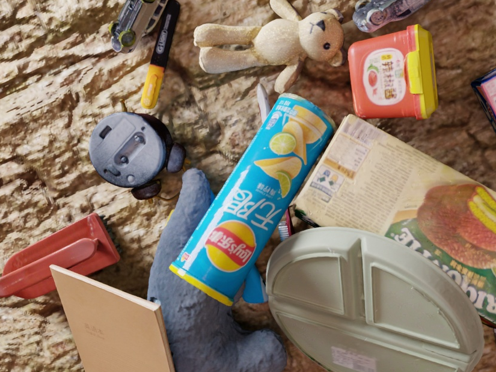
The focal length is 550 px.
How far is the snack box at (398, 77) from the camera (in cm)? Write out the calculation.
Edge pixels: (417, 24), (417, 119)
True size across the view ≈ 9.6 cm
Size in the image = 119 - 24 = 95 px
Depth = focal length · true size / size in the image = 550 · 9.6 / 95 = 55.6 cm
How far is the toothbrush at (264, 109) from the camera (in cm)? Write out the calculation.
Edge pixels: (257, 84), (287, 238)
True size across the view ≈ 17.5 cm
Size in the image = √((287 - 257)² + (238 - 84)²) = 157 px
Depth = focal length · true size / size in the image = 550 · 17.5 / 157 = 61.3 cm
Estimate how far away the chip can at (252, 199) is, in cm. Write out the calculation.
Edge pixels: (325, 113), (210, 296)
True size across the view ≈ 21.8 cm
Size in the image = √((325 - 210)² + (296 - 113)²) = 216 px
Depth = focal length · true size / size in the image = 550 · 21.8 / 216 = 55.5 cm
